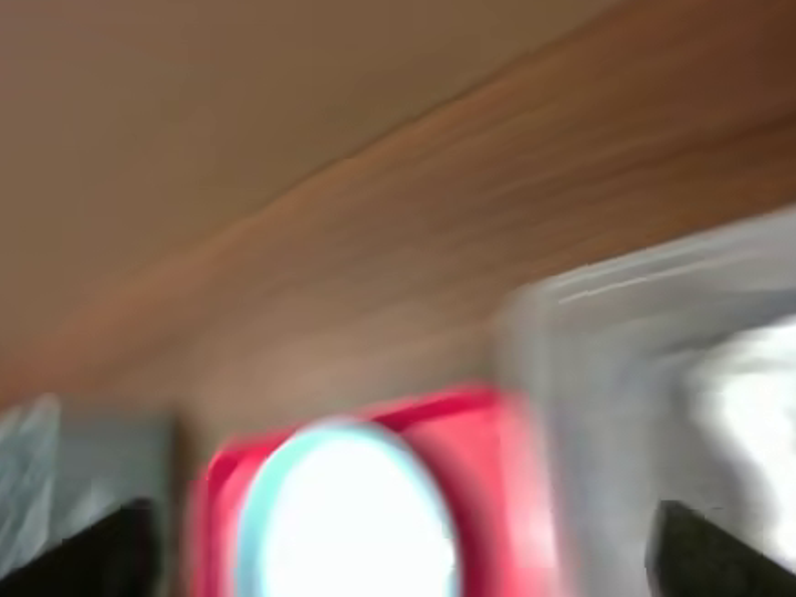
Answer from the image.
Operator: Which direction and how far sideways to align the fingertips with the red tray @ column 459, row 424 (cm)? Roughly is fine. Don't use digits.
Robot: right: three centimetres
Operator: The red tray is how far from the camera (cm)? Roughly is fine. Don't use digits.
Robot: thirty-six centimetres
